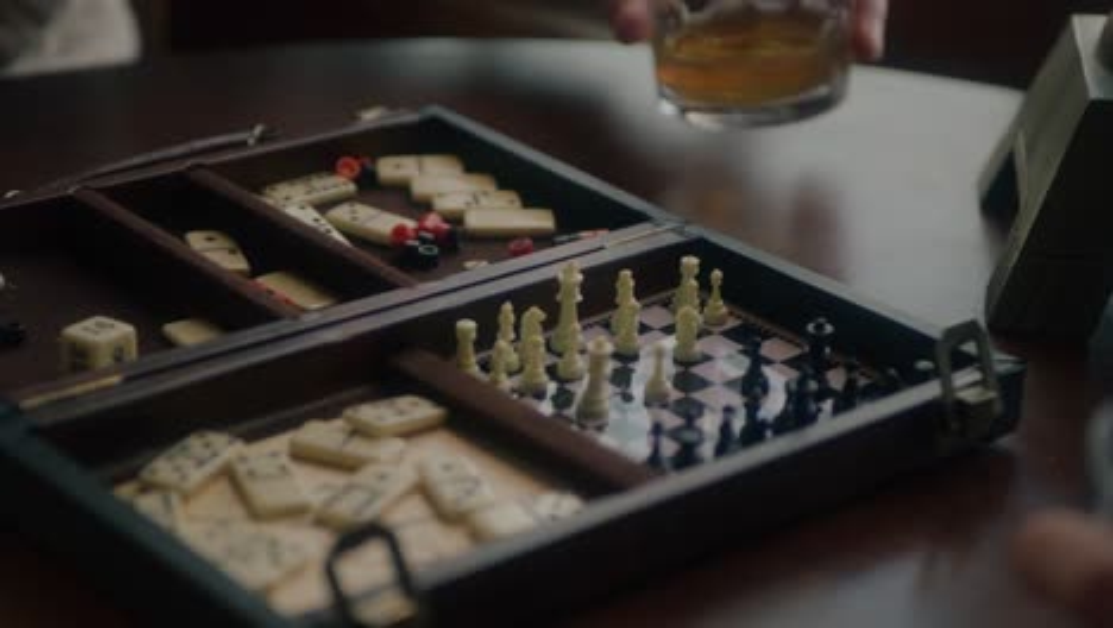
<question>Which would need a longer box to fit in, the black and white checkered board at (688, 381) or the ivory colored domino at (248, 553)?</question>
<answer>black and white checkered board</answer>
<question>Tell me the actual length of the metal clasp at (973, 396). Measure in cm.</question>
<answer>3.8</answer>
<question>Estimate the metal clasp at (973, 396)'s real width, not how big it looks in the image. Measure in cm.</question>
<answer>1.9</answer>
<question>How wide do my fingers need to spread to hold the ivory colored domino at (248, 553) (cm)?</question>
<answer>1.8</answer>
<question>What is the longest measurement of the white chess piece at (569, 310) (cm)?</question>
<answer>3.3</answer>
